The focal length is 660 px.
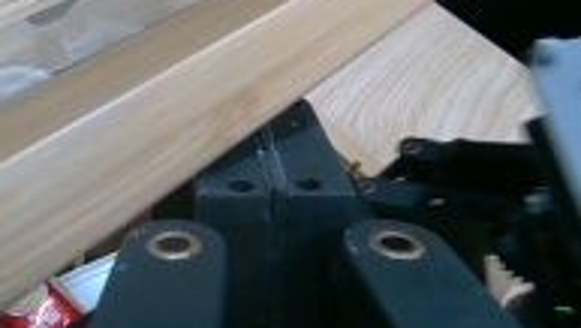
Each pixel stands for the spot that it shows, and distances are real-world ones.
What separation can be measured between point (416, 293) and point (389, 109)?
391mm

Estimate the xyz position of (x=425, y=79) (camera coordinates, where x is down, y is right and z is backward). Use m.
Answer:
(-0.061, 0.094, -0.484)

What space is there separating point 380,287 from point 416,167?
6.47 inches

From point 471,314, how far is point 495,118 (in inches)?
17.32

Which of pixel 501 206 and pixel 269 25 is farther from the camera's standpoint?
pixel 501 206

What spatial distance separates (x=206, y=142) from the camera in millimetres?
87

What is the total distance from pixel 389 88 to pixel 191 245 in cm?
40.3

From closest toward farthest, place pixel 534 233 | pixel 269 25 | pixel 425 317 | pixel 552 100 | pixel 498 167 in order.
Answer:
pixel 425 317
pixel 269 25
pixel 552 100
pixel 534 233
pixel 498 167

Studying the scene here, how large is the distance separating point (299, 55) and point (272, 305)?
36 mm

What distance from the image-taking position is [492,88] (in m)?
0.505

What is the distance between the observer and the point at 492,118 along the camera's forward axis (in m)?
0.483

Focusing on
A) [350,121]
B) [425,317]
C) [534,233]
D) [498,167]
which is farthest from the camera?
[350,121]

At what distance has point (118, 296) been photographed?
6.4cm

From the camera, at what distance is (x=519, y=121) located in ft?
1.609

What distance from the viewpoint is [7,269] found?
2.71 inches

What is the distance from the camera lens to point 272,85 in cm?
9.4

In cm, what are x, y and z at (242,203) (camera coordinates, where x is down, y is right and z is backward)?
(0.5, -0.6, -8.1)

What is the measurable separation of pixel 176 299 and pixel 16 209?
2.1 cm

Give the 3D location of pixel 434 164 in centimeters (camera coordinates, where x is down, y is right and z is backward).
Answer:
(-0.1, 4.6, -22.6)

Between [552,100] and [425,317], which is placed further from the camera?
[552,100]

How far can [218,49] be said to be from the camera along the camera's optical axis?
0.085 m

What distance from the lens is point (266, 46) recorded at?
0.300ft

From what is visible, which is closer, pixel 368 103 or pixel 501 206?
pixel 501 206
